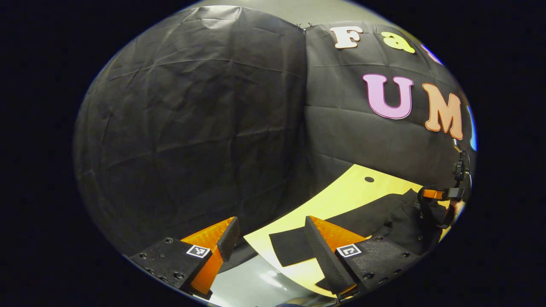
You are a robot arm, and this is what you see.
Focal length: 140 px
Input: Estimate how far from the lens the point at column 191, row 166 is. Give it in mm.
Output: roughly 430 millimetres
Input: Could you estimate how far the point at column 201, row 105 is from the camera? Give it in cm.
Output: roughly 41.0 centimetres
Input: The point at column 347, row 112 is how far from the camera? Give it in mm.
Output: roughly 693 millimetres
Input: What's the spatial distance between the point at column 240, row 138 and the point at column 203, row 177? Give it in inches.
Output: roughly 9.6 inches
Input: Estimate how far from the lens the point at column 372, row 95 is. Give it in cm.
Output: roughly 54.7 centimetres
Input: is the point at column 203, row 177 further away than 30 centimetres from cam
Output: yes
